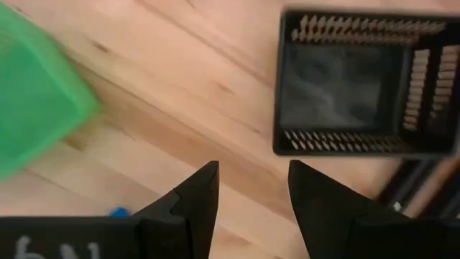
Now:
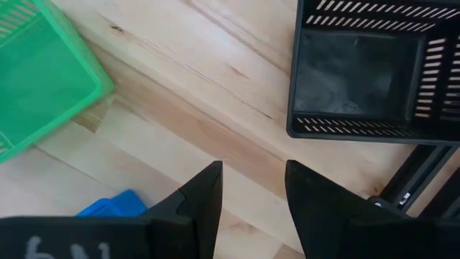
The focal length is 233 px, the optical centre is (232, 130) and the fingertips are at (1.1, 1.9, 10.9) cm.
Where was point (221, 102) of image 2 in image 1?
[209, 119]
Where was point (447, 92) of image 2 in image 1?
[433, 105]
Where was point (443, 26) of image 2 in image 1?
[426, 38]
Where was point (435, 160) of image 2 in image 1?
[420, 175]
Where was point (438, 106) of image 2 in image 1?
[425, 119]
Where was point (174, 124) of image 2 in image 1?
[164, 142]
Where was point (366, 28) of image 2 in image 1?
[349, 41]
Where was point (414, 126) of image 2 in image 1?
[402, 140]
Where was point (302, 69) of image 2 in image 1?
[287, 84]
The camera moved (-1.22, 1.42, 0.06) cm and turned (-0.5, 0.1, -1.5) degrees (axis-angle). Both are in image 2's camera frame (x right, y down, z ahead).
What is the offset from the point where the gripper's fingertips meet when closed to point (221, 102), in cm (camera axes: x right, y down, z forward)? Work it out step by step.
In image 1: (209, 119)
Lens distortion: small
With the camera's turn undone = (209, 119) rotated by (0.5, -0.1, 1.5) degrees = (209, 116)
Parallax in y = 116 − 102 = 14 px
Pixels from centre = 116 − 130 = -14 px
Depth = (focal length × move down − pixels from centre × move ahead) / parallax = (233 × 1.42 − (-14) × 0.06) / 14 = (330.86 − (-0.84)) / 14 = 331.7 / 14 = 23.7 cm
Right of the camera = (x − centre x) × depth / focal length = (221 − 232) × 23.7 / 233 = -1.1 cm
Down from the camera = (y − centre y) × depth / focal length = (102 − 130) × 23.7 / 233 = -2.8 cm
Offset = (right, down, depth) − fingertips = (-1.1, -2.8, 23.7) − (1.1, 1.9, 10.9) = (-2.2, -4.7, 12.8) cm
Between the fingers? no
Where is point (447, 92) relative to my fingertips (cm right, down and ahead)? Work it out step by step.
In image 1: (433, 105)
Lens distortion: small
With the camera's turn undone = (433, 105) rotated by (0.5, -0.1, 1.5) degrees = (433, 108)
Parallax in y = 108 − 92 = 16 px
Pixels from centre = 108 − 130 = -22 px
Depth = (focal length × move down − pixels from centre × move ahead) / parallax = (233 × 1.42 − (-22) × 0.06) / 16 = (330.86 − (-1.32)) / 16 = 332.18 / 16 = 20.8 cm
Right of the camera ≈ 19.4 cm
Down from the camera ≈ -3.4 cm
Offset = (right, down, depth) − fingertips = (19.4, -3.4, 20.8) − (1.1, 1.9, 10.9) = (18.3, -5.3, 9.9) cm
Between the fingers? no
